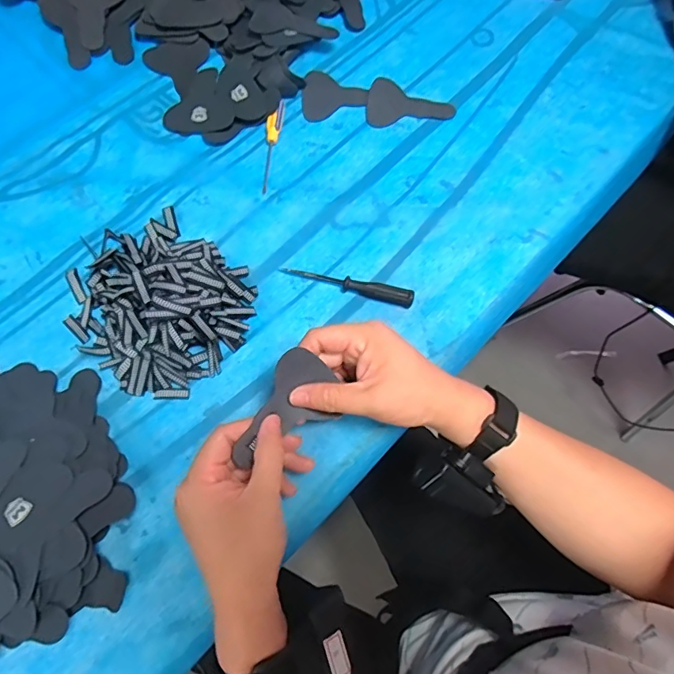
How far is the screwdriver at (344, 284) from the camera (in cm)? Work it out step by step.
Edge pixels: (281, 269), (412, 303)
True size parallel to the image plane ~ 13.1 cm
Size in the image = sqrt((412 - 281)**2 + (303 - 269)**2) = 135 px
Focal length ~ 490 px
Depth = focal length * true size / size in the image = 490 * 13.1 / 135 = 47.5 cm
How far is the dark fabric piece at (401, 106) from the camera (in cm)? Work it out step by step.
Edge pixels: (371, 86), (451, 118)
True size parallel to the image plane ~ 9.8 cm
Size in the image = sqrt((451 - 371)**2 + (118 - 86)**2) = 86 px
Depth = focal length * true size / size in the image = 490 * 9.8 / 86 = 55.8 cm
